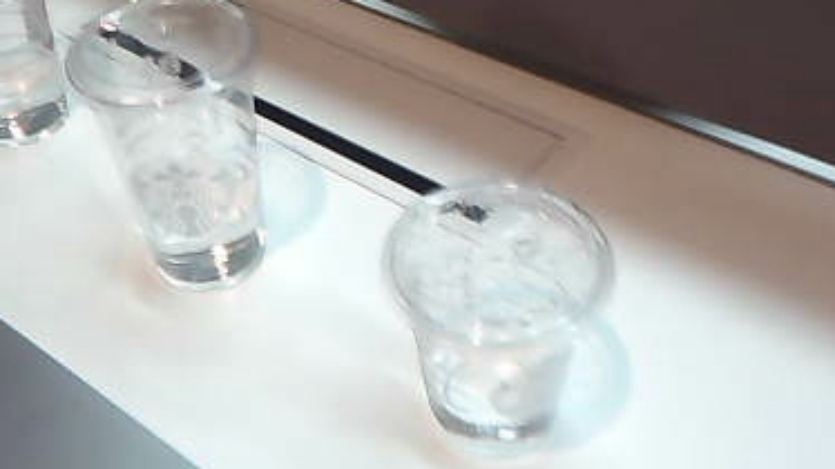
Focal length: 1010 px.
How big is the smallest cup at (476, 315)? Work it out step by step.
Physical size ≈ 11.4 cm
Edges: (434, 415), (530, 189)
Size in pixels = √((530 - 434)² + (415 - 189)²) = 246 px
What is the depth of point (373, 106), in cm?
68.6
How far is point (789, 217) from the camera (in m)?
0.57
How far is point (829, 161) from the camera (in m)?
0.57
